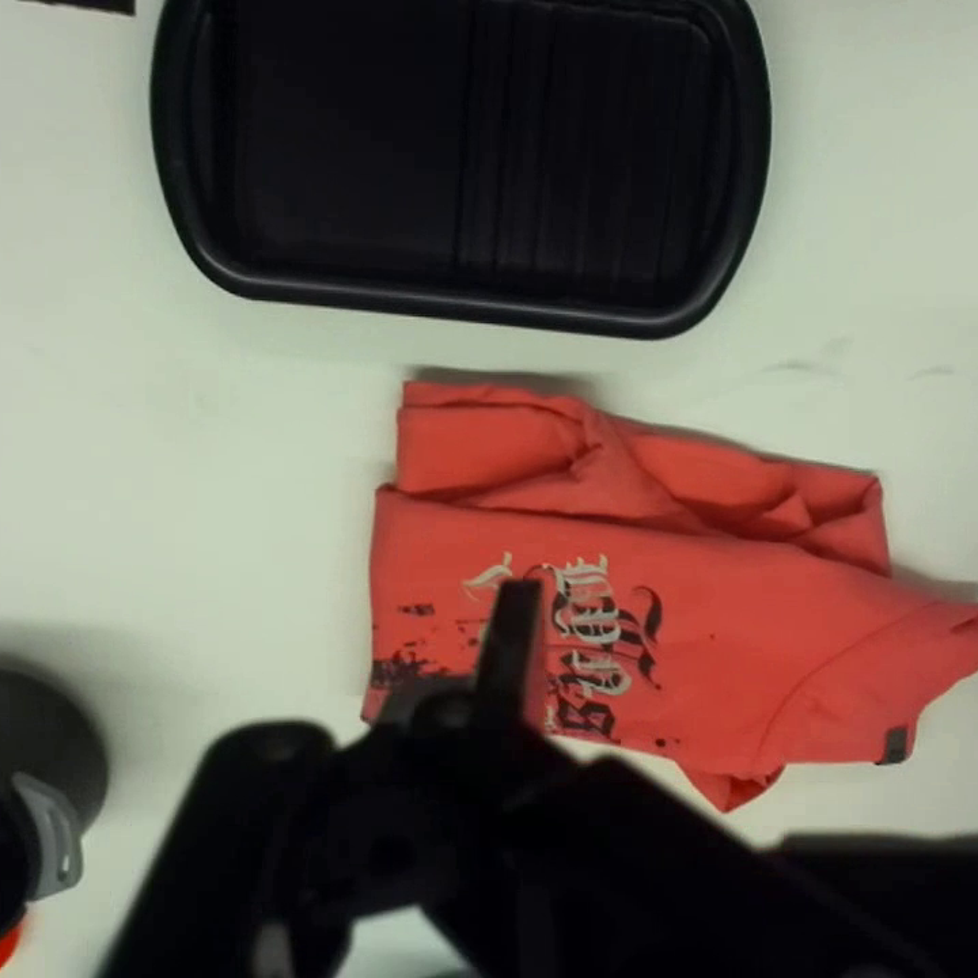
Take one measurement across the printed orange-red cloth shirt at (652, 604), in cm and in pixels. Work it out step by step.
Actual span: about 29.5 cm
Endpoints: (373, 533), (953, 682)
Apparent span = sqrt((953 - 373)^2 + (682 - 533)^2) = 599 px
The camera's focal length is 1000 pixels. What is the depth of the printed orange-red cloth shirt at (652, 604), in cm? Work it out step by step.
Depth = focal length * actual span / apparent span = 1000 * 29.5 / 599 = 49.2 cm
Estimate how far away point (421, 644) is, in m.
0.483
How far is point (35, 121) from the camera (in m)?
0.438
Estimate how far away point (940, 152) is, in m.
0.453
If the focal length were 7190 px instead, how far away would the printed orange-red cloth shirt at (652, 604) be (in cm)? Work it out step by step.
Depth = focal length * actual span / apparent span = 7190 * 29.5 / 599 = 354.1 cm
